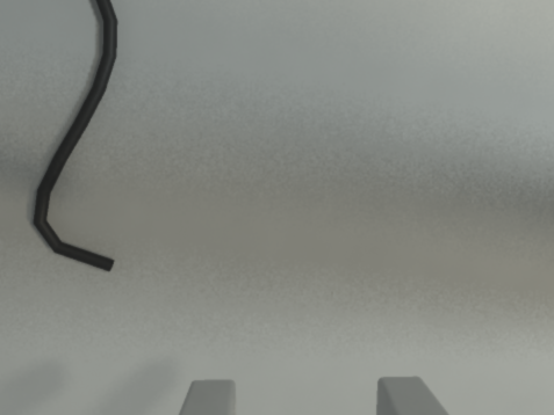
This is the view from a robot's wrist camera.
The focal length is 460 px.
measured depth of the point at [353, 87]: 18.9 cm
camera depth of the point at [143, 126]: 19.0 cm
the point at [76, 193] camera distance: 19.5 cm
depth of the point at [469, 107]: 19.2 cm
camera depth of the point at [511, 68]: 18.9 cm
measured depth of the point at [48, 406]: 21.6 cm
